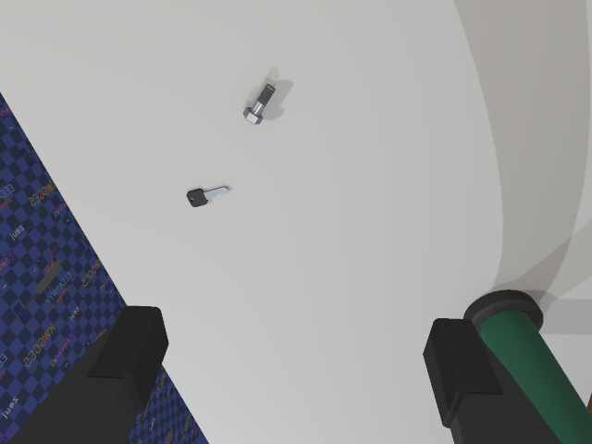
[INFO] camera range to the key at (x=203, y=196): 16.2 inches
[INFO] camera range to the point at (x=447, y=55): 13.2 inches
[INFO] camera range to the bolt at (x=259, y=105): 13.7 inches
[INFO] camera range to the point at (x=561, y=310): 19.3 inches
[INFO] camera range to the point at (x=29, y=3): 12.6 inches
[INFO] camera range to the point at (x=328, y=92): 13.9 inches
[INFO] depth at the point at (x=387, y=179): 15.7 inches
[INFO] depth reading for the point at (x=215, y=141): 15.0 inches
